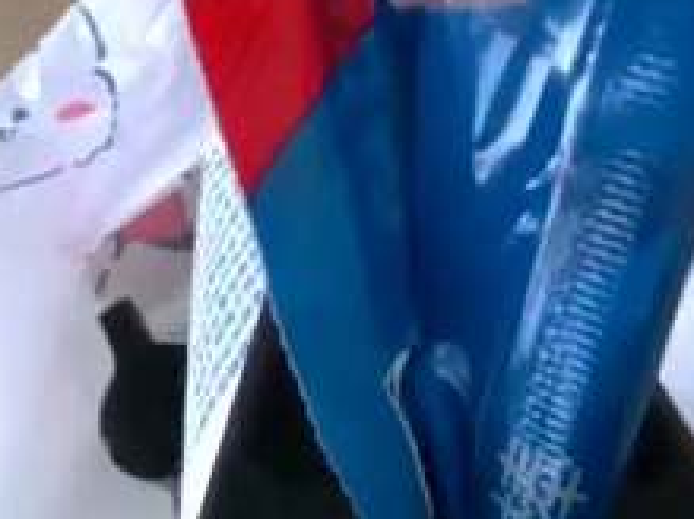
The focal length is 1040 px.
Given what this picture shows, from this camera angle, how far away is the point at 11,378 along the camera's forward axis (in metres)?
0.35

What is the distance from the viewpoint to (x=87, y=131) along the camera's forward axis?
299 millimetres

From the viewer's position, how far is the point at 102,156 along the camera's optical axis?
0.31 metres

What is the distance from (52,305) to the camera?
14.17 inches

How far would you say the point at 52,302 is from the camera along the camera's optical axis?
0.36m

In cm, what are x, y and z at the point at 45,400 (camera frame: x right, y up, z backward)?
(-10.6, -4.9, -36.3)

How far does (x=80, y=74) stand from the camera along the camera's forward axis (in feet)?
0.94

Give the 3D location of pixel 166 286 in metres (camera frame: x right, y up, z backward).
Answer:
(-0.069, -0.010, -0.397)

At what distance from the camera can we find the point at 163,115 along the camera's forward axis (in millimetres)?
304

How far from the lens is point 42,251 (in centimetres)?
34.2

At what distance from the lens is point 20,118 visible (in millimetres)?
291
